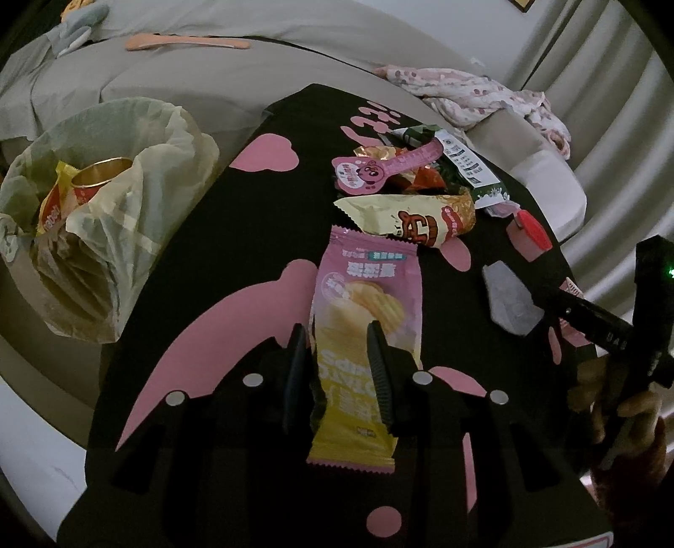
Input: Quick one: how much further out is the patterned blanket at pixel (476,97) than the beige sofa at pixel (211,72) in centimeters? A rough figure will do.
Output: 22cm
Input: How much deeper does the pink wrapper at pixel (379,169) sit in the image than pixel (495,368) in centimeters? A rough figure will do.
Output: 4cm
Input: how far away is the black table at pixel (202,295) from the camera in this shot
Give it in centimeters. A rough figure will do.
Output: 13cm
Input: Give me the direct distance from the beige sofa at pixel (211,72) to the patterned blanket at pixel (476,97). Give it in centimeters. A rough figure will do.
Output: 79cm
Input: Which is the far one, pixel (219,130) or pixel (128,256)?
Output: Pixel (219,130)
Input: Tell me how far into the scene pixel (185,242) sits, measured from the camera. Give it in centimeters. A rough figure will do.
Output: 14cm
